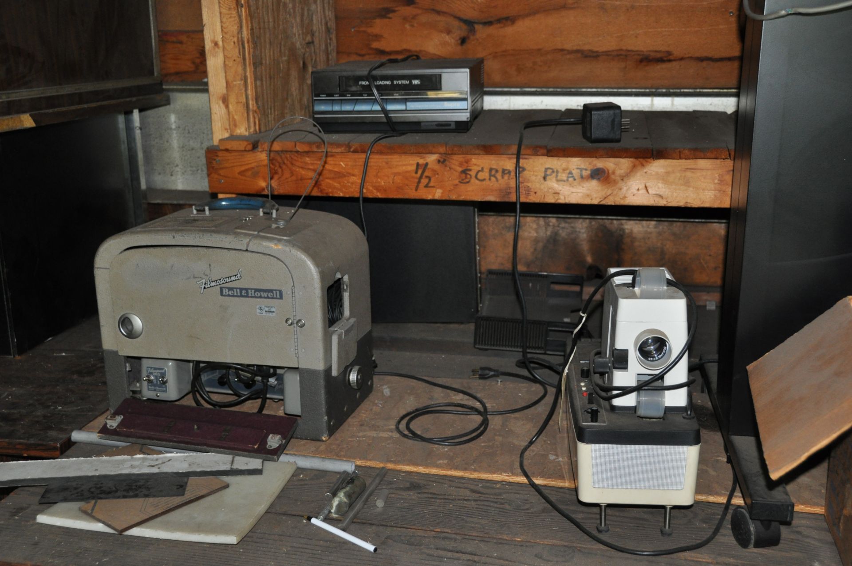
How long is the wooden shelf board at pixel (492, 161) from one end to the other? Report lengths in metres. Round it. Return JSON.

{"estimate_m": 0.9}

What's the actual width across the bell & howell film projector at pixel (240, 312)? Report lengths in metres. Round it. Return JSON.

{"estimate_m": 0.4}

How far from the coiled black cable at pixel (458, 408) is the wooden shelf board at pixel (492, 161)? Report lengths in metres. Round it. Return JSON.

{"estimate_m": 0.4}

